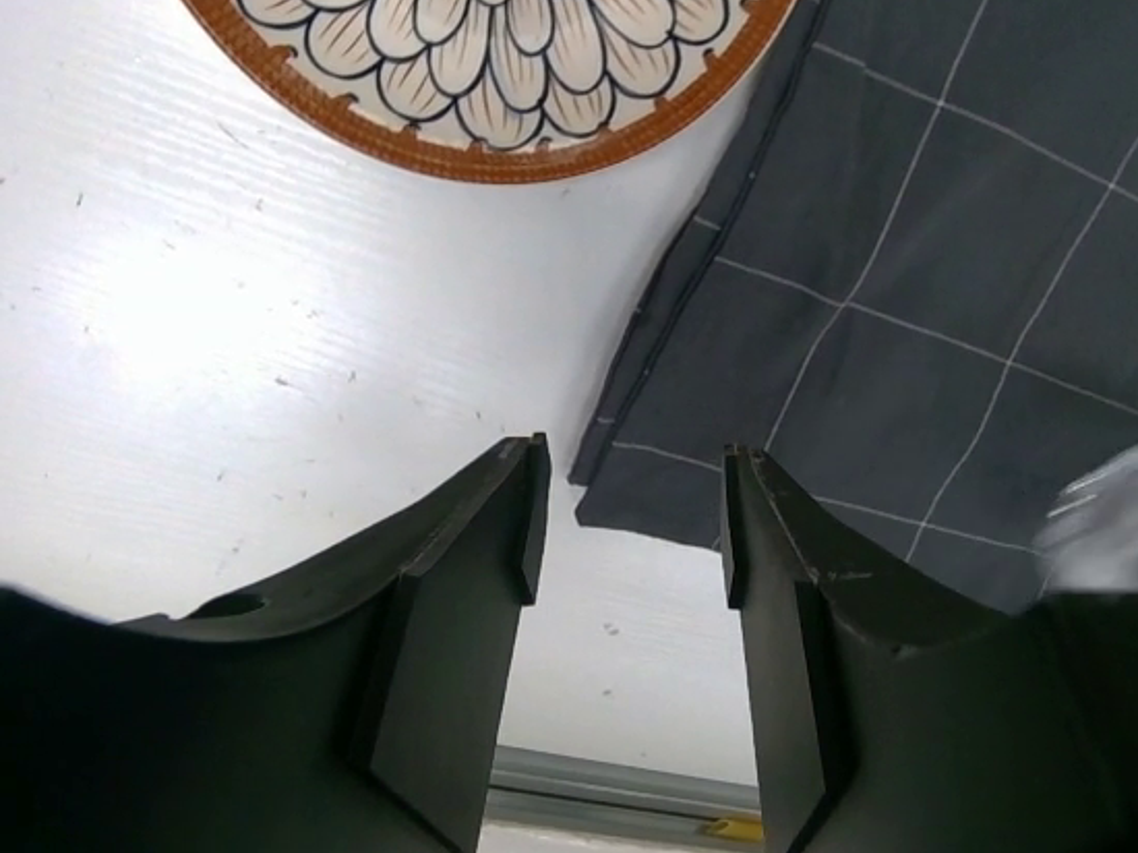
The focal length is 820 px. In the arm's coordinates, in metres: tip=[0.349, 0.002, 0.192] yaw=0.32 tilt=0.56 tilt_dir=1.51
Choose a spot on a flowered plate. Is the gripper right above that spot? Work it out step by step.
Flowered plate: pixel (481, 21)
Where the gripper would land: (545, 250)
Offset right in the image ≈ -0.018 m
Offset up in the image ≈ 0.080 m
Image right, in the arm's axes = (cos(yaw), sin(yaw)) = (cos(0.32), sin(0.32)) = (0.949, 0.315)
Image up, in the arm's axes = (-sin(yaw), cos(yaw)) = (-0.315, 0.949)
Move = offset right × image right + offset up × image up = -0.018 × (0.949, 0.315) + 0.080 × (-0.315, 0.949) = (-0.042, 0.070) m
Goal = tip + move = (0.349, 0.002) + (-0.042, 0.070) = (0.307, 0.072) m
Length of the move = √((-0.042)² + 0.070²) = 0.082 m
Lined up (within 0.02 m)? 0.082 ≥ 0.02, so no
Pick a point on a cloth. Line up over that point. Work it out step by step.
Cloth: pixel (1004, 232)
Where the gripper would land: (545, 250)
Offset right in the image ≈ 0.194 m
Offset up in the image ≈ 0.000 m
Image right, in the arm's axes = (cos(yaw), sin(yaw)) = (cos(0.32), sin(0.32)) = (0.949, 0.315)
Image up, in the arm's axes = (-sin(yaw), cos(yaw)) = (-0.315, 0.949)
Move = offset right × image right + offset up × image up = 0.194 × (0.949, 0.315) + 0.000 × (-0.315, 0.949) = (0.184, 0.061) m
Goal = tip + move = (0.349, 0.002) + (0.184, 0.061) = (0.533, 0.063) m
Length of the move = √(0.184² + 0.061²) = 0.194 m
Lined up to begin with (within 0.02 m)? 0.194 ≥ 0.02, so no
